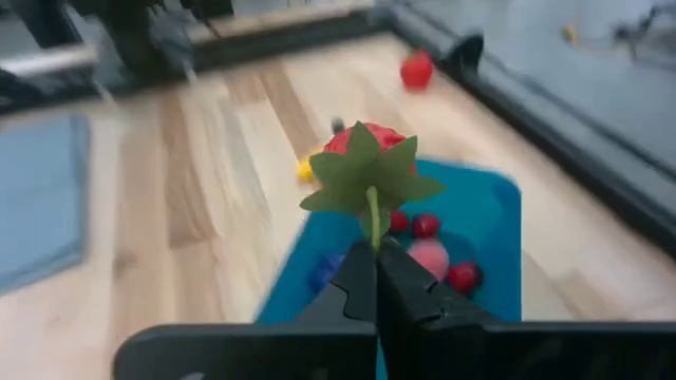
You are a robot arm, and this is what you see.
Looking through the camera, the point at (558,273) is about 25.6 cm away.
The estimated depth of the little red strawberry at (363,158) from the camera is 9.9 cm.
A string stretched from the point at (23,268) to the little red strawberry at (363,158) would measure 31.4 cm.
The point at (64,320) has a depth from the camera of 24.2 cm.
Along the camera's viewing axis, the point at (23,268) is 26.7 cm out.
